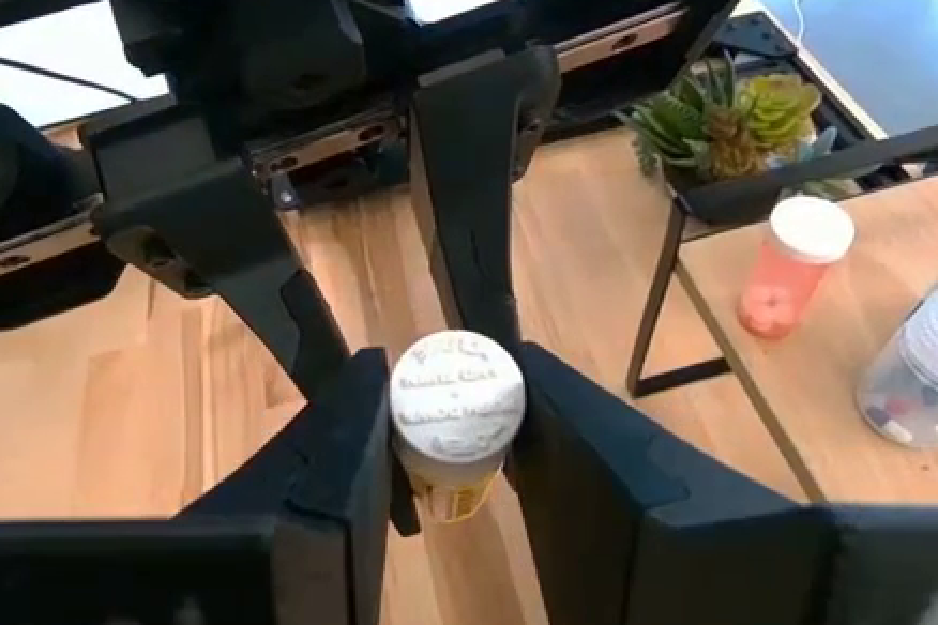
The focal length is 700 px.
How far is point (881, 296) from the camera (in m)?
0.287
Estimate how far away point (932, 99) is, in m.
1.662
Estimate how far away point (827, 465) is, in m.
0.250
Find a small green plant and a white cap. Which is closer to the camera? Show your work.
Small green plant: pixel (727, 125), depth ~ 42.6 cm
White cap: pixel (812, 225), depth ~ 24.2 cm
Depths: 24.2 < 42.6
Closer: white cap
